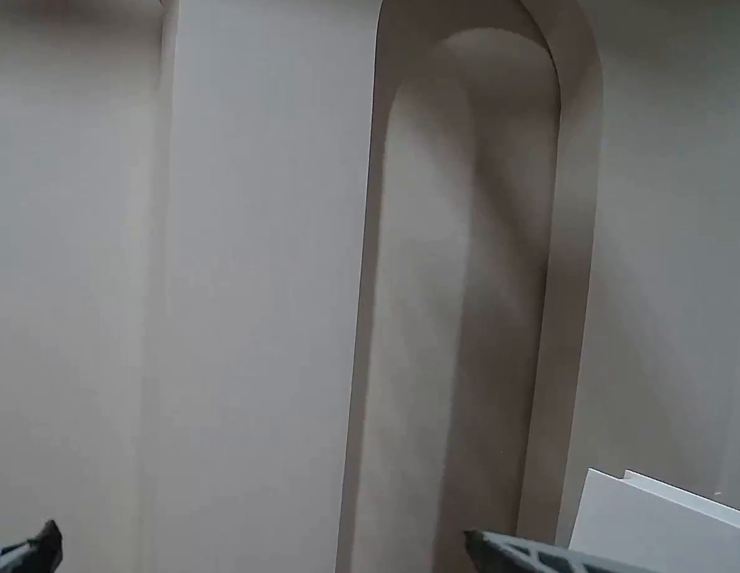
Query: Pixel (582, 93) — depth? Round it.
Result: 7 feet.
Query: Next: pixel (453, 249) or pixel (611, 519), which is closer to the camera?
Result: Pixel (611, 519).
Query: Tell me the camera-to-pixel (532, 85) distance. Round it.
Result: 7 feet.
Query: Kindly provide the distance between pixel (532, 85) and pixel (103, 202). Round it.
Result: 5 feet.
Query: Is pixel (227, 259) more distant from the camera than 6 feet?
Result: No.
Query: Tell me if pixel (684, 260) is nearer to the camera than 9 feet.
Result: Yes.
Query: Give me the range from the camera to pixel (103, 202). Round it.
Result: 5 feet.
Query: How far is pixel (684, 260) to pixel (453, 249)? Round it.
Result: 3 feet.
